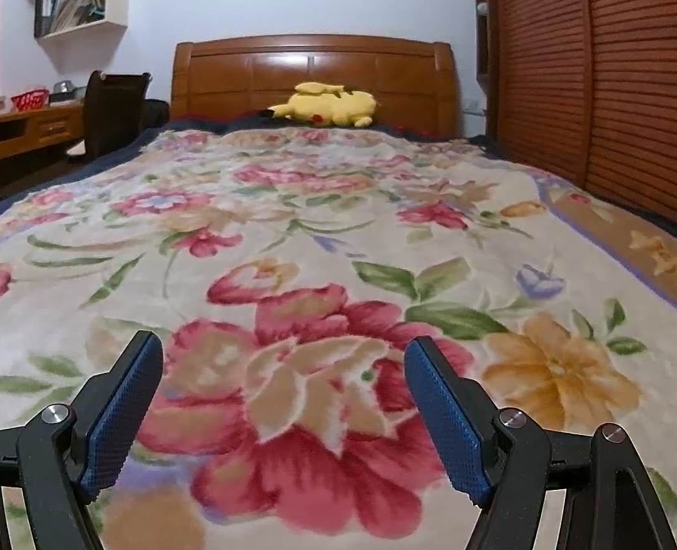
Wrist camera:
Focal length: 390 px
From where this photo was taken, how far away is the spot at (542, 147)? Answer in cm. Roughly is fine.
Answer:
around 115 cm
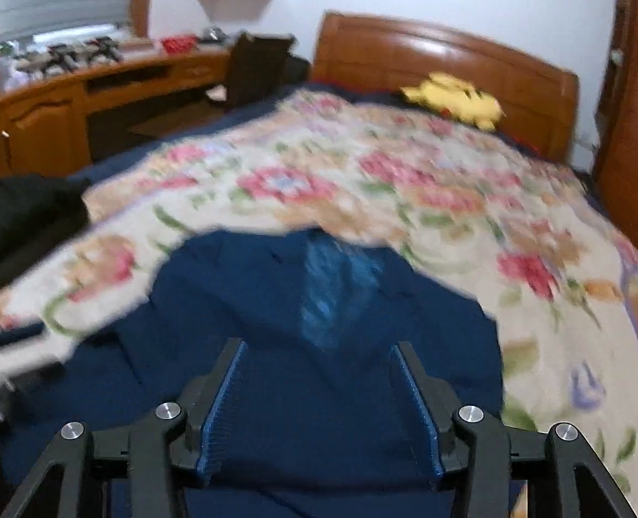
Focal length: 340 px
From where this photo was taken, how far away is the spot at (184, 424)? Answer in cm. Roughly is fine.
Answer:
around 7 cm
